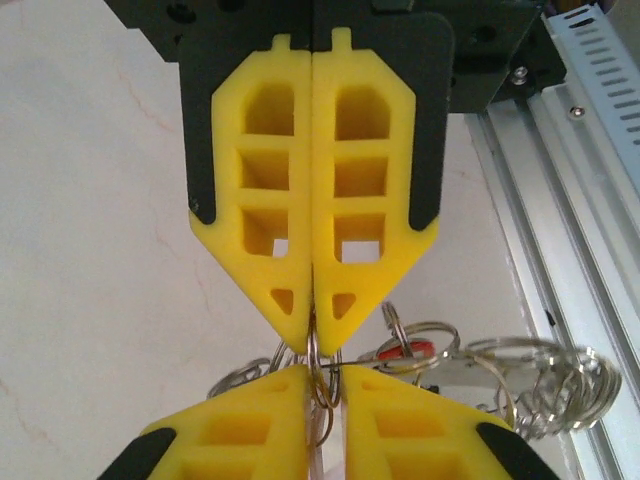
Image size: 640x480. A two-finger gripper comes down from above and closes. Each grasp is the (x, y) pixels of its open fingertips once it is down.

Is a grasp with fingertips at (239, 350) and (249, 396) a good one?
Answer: Yes

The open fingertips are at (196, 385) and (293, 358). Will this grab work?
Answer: No

